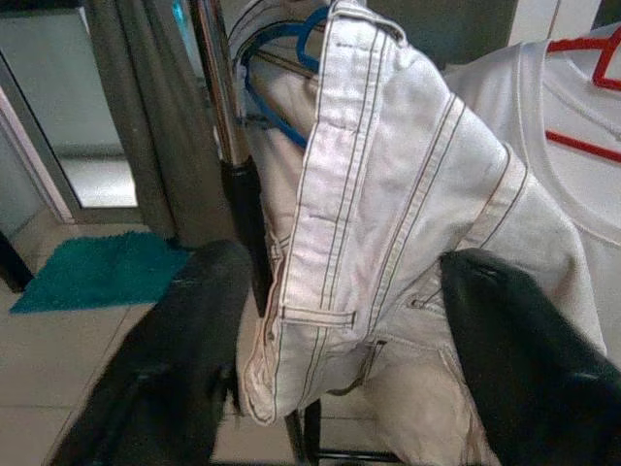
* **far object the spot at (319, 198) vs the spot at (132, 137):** spot at (132, 137)
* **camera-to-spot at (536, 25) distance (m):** 0.65
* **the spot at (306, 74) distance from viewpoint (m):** 0.31
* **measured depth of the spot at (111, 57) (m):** 0.91
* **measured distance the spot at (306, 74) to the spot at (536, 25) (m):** 0.55
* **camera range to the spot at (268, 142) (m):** 0.33
